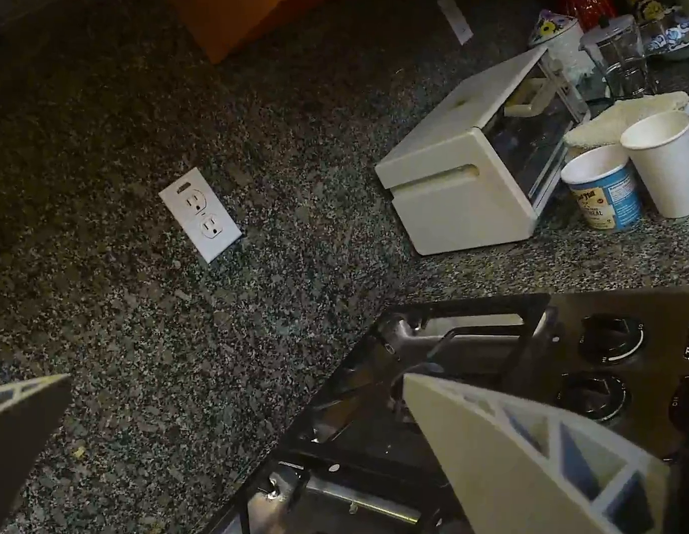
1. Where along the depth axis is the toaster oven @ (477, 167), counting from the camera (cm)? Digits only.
72
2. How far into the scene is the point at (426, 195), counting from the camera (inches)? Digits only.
32
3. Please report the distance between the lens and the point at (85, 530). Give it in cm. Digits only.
48
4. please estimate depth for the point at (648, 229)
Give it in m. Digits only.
0.62
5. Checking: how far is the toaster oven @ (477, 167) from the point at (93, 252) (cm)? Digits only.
53
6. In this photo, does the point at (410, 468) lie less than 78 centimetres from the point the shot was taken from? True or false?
True
